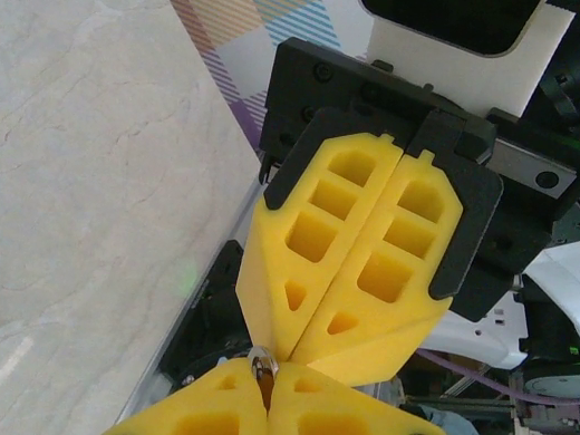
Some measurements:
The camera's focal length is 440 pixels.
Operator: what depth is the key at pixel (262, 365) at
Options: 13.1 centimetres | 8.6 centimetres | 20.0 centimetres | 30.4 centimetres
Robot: 8.6 centimetres
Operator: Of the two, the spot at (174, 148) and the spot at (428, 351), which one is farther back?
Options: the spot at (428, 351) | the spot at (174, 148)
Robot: the spot at (174, 148)
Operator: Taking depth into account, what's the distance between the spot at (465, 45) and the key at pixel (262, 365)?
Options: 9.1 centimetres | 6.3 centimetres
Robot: 9.1 centimetres
